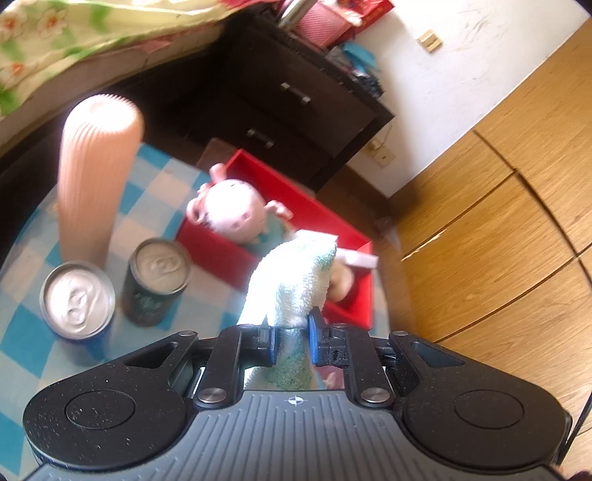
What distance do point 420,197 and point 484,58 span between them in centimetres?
75.5

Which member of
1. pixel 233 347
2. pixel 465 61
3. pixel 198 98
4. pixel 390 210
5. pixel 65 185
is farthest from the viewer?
pixel 390 210

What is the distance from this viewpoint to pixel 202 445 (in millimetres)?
43

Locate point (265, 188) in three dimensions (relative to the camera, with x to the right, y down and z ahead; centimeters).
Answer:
(-5.0, -10.1, 45.0)

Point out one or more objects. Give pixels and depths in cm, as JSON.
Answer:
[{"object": "red box", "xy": [211, 242], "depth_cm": 30.1}, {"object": "white-and-green towel", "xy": [292, 274], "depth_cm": 12.7}, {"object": "tall ribbed pink vase", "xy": [96, 178], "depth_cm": 14.1}, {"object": "pink pig plush", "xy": [237, 215], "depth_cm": 25.7}, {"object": "dark dresser", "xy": [296, 104], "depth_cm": 71.8}]

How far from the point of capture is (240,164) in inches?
16.65

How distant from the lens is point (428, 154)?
46.01 inches

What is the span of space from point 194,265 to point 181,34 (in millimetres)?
465

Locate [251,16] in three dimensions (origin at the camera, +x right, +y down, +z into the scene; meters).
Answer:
(-0.120, -0.634, 0.542)

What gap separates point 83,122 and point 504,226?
0.984 meters

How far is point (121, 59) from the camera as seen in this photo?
0.910ft

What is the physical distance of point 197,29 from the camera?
42.9 centimetres

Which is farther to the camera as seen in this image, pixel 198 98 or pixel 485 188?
pixel 485 188

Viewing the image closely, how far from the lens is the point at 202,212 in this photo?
289 millimetres

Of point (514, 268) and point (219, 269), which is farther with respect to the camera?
point (514, 268)

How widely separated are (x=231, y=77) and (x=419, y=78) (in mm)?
791

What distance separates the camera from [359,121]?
0.733m

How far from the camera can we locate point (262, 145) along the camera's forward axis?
0.839 m
